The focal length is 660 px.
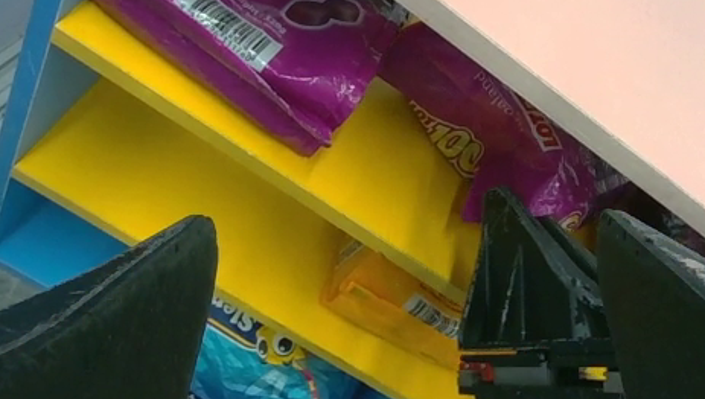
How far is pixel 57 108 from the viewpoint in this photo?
0.40 m

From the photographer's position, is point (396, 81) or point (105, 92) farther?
point (105, 92)

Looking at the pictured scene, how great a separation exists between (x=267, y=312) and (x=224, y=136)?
15.7 cm

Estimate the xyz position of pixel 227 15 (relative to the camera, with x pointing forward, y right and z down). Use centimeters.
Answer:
(28.9, -5.4, -8.1)

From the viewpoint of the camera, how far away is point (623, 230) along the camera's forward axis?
12.7cm

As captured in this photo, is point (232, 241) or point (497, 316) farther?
point (232, 241)

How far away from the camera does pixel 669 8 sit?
1.106ft

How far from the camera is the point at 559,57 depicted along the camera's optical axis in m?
0.25

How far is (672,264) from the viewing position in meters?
0.11

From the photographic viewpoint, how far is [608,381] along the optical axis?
0.23 m

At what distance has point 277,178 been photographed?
1.078 feet

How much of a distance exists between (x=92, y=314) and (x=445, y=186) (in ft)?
0.96

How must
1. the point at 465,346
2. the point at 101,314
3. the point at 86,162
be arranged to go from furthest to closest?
1. the point at 86,162
2. the point at 465,346
3. the point at 101,314

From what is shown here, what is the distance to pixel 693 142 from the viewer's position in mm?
278

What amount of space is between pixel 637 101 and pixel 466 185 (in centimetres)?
13.0

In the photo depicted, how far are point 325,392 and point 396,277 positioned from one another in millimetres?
164

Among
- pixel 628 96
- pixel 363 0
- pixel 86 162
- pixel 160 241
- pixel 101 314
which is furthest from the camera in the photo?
pixel 86 162

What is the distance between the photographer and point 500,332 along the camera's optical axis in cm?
29.1

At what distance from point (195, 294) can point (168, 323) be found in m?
0.01

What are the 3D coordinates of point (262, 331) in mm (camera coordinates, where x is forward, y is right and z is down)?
(534, -69, 102)

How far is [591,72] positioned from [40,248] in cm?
42.7

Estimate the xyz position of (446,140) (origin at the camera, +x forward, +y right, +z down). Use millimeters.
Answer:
(368, 54, -33)

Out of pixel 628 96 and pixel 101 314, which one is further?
pixel 628 96
